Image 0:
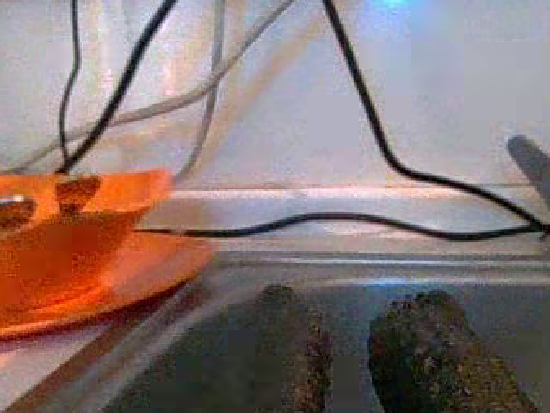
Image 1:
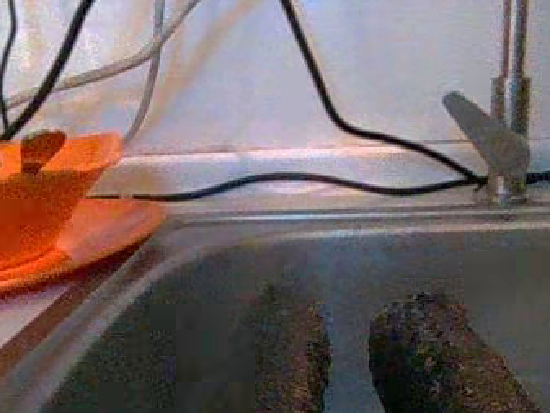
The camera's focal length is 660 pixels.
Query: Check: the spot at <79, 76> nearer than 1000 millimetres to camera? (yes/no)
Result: yes
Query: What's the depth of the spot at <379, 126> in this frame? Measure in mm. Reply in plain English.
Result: Somewhere near 534 millimetres.
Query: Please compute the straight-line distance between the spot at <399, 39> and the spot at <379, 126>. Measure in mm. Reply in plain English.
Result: Just about 68 millimetres.
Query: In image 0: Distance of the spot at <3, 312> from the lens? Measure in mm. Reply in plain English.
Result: Its depth is about 369 millimetres.
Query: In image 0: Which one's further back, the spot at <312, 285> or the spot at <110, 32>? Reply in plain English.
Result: The spot at <110, 32> is the more distant one.
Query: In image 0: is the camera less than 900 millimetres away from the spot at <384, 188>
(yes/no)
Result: yes
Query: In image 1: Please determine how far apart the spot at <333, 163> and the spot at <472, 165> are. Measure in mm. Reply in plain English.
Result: They're about 110 millimetres apart.
